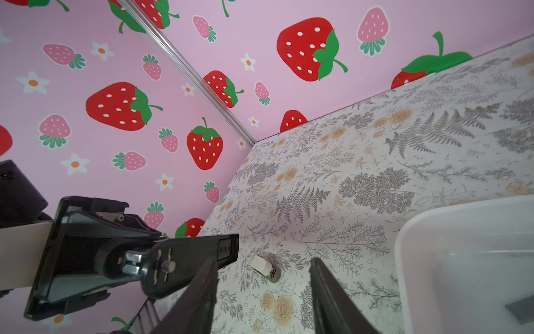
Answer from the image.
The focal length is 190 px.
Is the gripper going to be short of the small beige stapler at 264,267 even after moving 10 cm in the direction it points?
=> Yes.
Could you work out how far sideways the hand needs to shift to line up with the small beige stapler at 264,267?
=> Right: 0.4 cm.
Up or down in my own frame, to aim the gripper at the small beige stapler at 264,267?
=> Down.
